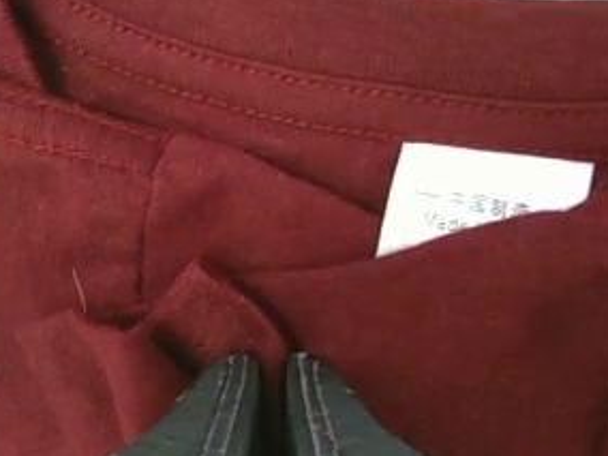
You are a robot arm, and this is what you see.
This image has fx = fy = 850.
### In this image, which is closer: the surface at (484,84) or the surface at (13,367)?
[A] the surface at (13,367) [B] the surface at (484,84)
[B] the surface at (484,84)

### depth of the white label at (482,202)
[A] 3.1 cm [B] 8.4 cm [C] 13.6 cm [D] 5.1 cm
[C] 13.6 cm

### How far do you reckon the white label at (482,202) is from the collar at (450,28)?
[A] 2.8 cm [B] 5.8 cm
[A] 2.8 cm

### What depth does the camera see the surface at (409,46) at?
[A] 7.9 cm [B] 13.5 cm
[B] 13.5 cm

